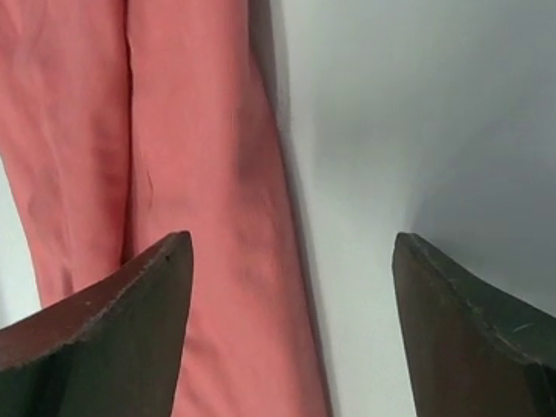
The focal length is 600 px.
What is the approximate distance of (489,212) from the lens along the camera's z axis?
15.0 cm

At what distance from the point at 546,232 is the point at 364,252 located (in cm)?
5.9

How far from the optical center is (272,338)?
0.697 feet

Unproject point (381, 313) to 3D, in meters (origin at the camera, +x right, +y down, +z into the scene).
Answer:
(0.032, 0.033, 0.186)

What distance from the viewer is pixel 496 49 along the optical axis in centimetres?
13.8

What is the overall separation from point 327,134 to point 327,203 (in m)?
0.02

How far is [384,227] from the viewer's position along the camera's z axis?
0.579 feet

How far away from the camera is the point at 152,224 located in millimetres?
238

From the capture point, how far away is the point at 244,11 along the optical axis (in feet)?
0.59

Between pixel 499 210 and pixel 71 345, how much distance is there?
0.363ft

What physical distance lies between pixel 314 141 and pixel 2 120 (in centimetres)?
20.0

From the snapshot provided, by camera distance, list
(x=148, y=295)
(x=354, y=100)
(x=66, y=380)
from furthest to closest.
(x=354, y=100) > (x=148, y=295) > (x=66, y=380)

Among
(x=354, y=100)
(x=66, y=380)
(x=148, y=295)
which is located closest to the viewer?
(x=66, y=380)

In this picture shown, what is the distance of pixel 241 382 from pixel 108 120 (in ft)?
0.38

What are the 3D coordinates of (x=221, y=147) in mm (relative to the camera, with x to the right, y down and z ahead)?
(-19, -20, 192)

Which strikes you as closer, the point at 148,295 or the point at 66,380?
the point at 66,380

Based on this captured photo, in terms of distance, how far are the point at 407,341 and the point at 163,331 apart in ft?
0.18

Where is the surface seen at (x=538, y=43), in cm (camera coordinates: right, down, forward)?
(5.9, -3.8, 13.0)

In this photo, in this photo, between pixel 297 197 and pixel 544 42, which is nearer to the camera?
pixel 544 42

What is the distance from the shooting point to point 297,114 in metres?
0.19

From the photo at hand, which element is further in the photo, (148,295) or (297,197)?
(297,197)

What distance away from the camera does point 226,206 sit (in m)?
0.20

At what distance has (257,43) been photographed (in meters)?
0.20
